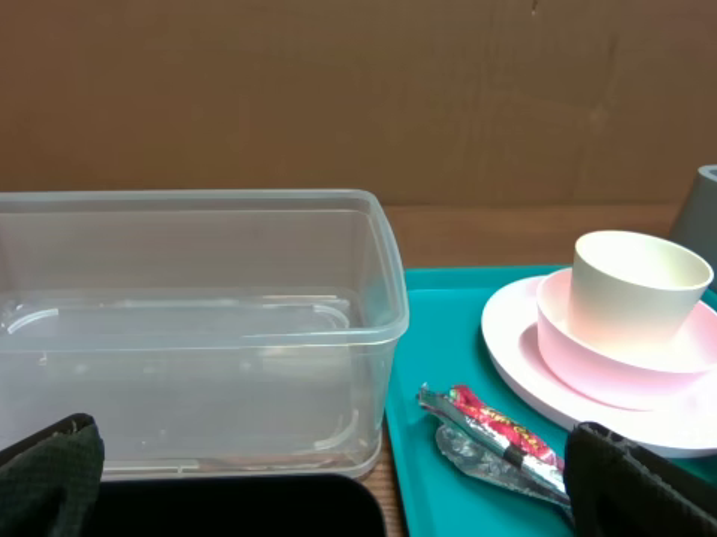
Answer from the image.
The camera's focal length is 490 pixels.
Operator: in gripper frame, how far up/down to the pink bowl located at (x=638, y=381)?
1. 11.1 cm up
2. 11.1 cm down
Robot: 2
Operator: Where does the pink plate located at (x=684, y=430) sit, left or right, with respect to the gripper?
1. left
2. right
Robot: 2
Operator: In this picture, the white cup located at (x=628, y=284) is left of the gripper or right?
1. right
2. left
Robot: 1
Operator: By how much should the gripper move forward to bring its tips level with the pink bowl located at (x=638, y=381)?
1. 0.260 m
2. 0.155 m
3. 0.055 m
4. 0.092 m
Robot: 2
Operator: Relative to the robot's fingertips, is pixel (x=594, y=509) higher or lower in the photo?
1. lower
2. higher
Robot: 1
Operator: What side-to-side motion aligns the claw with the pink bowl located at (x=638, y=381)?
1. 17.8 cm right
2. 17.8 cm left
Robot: 1
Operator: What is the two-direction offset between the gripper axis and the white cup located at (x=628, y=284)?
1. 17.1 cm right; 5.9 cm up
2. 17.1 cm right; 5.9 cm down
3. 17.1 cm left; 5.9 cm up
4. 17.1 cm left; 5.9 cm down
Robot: 2
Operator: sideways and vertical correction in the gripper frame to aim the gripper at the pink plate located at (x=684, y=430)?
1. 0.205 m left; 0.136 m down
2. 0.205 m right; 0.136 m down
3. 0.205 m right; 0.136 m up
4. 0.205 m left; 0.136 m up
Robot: 2
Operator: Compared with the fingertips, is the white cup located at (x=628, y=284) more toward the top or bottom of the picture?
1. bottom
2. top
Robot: 2
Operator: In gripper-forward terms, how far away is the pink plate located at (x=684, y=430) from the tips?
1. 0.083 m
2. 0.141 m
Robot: 2
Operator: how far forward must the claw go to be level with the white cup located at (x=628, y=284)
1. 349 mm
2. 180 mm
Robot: 2
